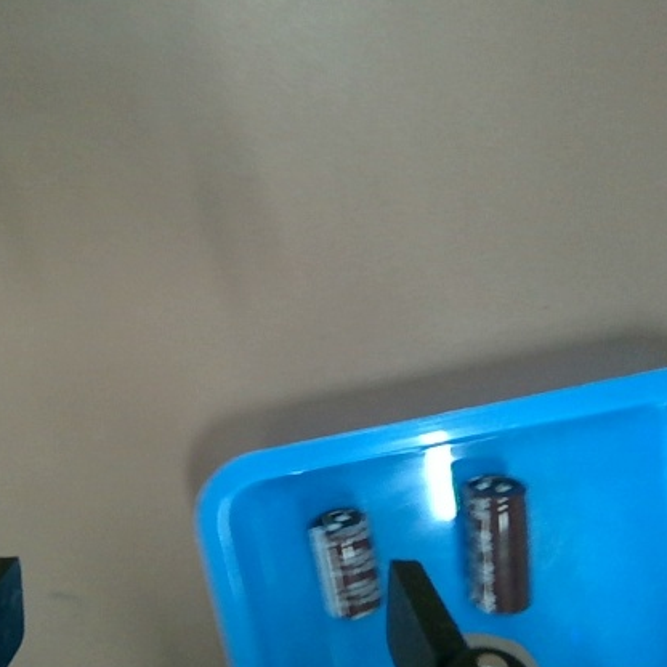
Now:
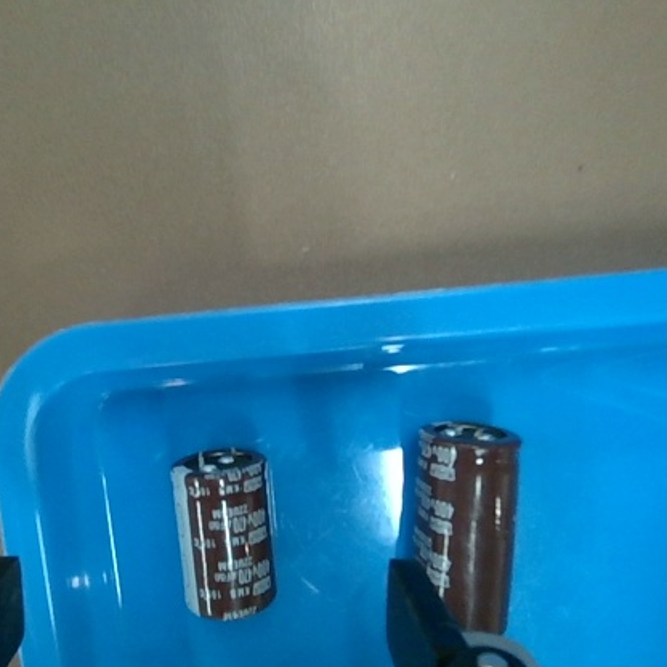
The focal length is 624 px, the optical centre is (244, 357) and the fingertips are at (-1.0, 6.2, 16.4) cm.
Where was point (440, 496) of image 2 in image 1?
[480, 529]
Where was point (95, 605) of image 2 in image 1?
[268, 619]
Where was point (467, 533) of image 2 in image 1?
[499, 549]
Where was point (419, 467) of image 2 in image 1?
[464, 511]
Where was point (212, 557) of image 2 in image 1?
[343, 581]
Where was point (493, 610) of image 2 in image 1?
[521, 595]
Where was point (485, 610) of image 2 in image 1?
[516, 596]
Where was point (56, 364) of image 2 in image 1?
[234, 478]
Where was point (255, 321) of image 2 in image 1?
[349, 440]
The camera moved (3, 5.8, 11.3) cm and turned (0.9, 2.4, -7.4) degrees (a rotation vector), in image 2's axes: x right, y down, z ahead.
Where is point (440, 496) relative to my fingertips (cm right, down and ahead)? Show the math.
Match in image 1: (480, 529)
Lens distortion: small
Without the rotation = (480, 529) rotated by (-0.9, -2.4, 7.4) degrees = (427, 564)
Disparity in y = 564 − 496 = 68 px
Pixels from centre = 564 − 357 = 207 px
Depth = (focal length × move down − pixels from centre × move ahead) ÷ disparity = (624 × 5.8 − 207 × 11.3) ÷ 68 = (3619.2 − 2339.1) ÷ 68 = 1280.1 ÷ 68 = 18.8 cm
Right of the camera = (x − centre x) × depth ÷ focal length = (440 − 244) × 18.8 ÷ 624 = 5.9 cm
Down from the camera = (y − centre y) × depth ÷ focal length = (496 − 357) × 18.8 ÷ 624 = 4.2 cm
From the fingertips = (right, down, depth) − fingertips = (5.9, 4.2, 18.8) − (-1.0, 6.2, 16.4) = (6.9, -2.0, 2.4) cm
Between the fingers? no
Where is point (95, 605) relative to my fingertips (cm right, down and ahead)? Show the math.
Match in image 1: (268, 619)
Lens distortion: small
Without the rotation = (268, 619) rotated by (-0.9, -2.4, 7.4) degrees = (207, 630)
Disparity in x = 207 − 95 = 112 px
Pixels from centre = 207 − 244 = -37 px
Depth = (focal length × move right − pixels from centre × move ahead) ÷ disparity = (624 × 3 − (-37) × 11.3) ÷ 112 = (1872 − (-418.1)) ÷ 112 = 2290.1 ÷ 112 = 20.4 cm
Right of the camera = (x − centre x) × depth ÷ focal length = (95 − 244) × 20.4 ÷ 624 = -4.9 cm
Down from the camera = (y − centre y) × depth ÷ focal length = (605 − 357) × 20.4 ÷ 624 = 8.1 cm
From the fingertips = (right, down, depth) − fingertips = (-4.9, 8.1, 20.4) − (-1.0, 6.2, 16.4) = (-3.9, 1.9, 4.0) cm
Between the fingers? no
